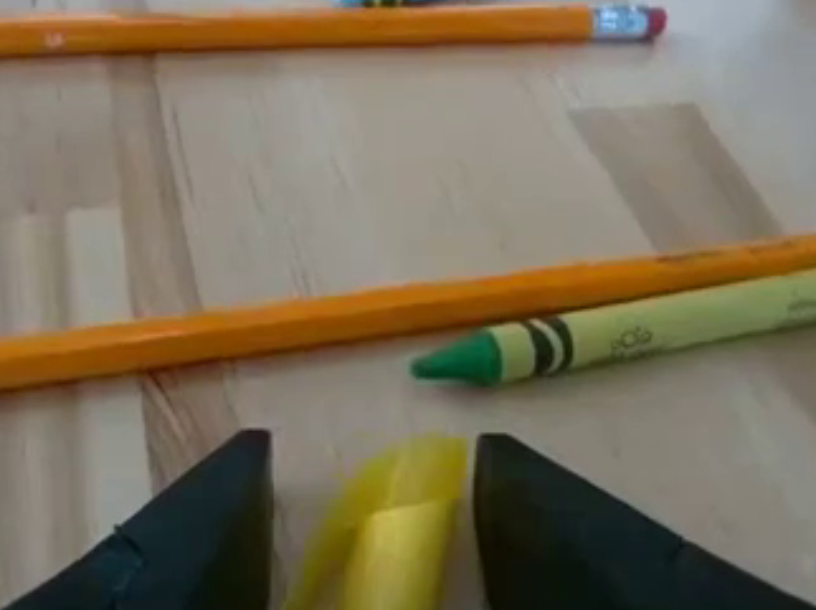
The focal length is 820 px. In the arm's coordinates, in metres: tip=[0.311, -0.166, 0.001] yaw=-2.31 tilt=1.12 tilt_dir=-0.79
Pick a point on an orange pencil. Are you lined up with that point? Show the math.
Orange pencil: at (356, 327)
Spot straight below the gripper: (385, 476)
Gap right in the picture ~ -0.003 m
Gap up in the picture ~ 0.024 m
Picture right, in the arm's axes = (cos(yaw), sin(yaw)) = (cos(-2.31), sin(-2.31)) = (-0.674, -0.739)
Picture up, in the arm's axes = (-sin(yaw), cos(yaw)) = (0.739, -0.674)
Move = gap right * picture right + gap up * picture up = -0.003 * (-0.674, -0.739) + 0.024 * (0.739, -0.674) = (0.020, -0.014) m
Target = tip + move = (0.311, -0.166) + (0.020, -0.014) = (0.331, -0.180) m
Distance to move = sqrt(0.020**2 + (-0.014)**2) = 0.024 m
Lined up (within 0.02 m)? 0.024 >= 0.02, so no
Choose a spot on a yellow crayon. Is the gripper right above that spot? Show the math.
Yellow crayon: at (366, 593)
Spot straight below the gripper: (385, 476)
Gap right in the picture ~ -0.004 m
Gap up in the picture ~ -0.018 m
Picture right, in the arm's axes = (cos(yaw), sin(yaw)) = (cos(-2.31), sin(-2.31)) = (-0.674, -0.739)
Picture up, in the arm's axes = (-sin(yaw), cos(yaw)) = (0.739, -0.674)
Move = gap right * picture right + gap up * picture up = -0.004 * (-0.674, -0.739) + (-0.018) * (0.739, -0.674) = (-0.011, 0.015) m
Target = tip + move = (0.311, -0.166) + (-0.011, 0.015) = (0.300, -0.151) m
Distance to move = sqrt((-0.011)**2 + 0.015**2) = 0.019 m
Lined up (within 0.02 m)? 0.019 < 0.02, so yes
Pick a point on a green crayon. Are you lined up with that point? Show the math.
Green crayon: at (672, 325)
Spot straight below the gripper: (385, 476)
Gap right in the picture ~ 0.047 m
Gap up in the picture ~ 0.028 m
Picture right, in the arm's axes = (cos(yaw), sin(yaw)) = (cos(-2.31), sin(-2.31)) = (-0.674, -0.739)
Picture up, in the arm's axes = (-sin(yaw), cos(yaw)) = (0.739, -0.674)
Move = gap right * picture right + gap up * picture up = 0.047 * (-0.674, -0.739) + 0.028 * (0.739, -0.674) = (-0.011, -0.054) m
Target = tip + move = (0.311, -0.166) + (-0.011, -0.054) = (0.300, -0.220) m
Distance to move = sqrt((-0.011)**2 + (-0.054)**2) = 0.055 m
Lined up (within 0.02 m)? 0.055 >= 0.02, so no
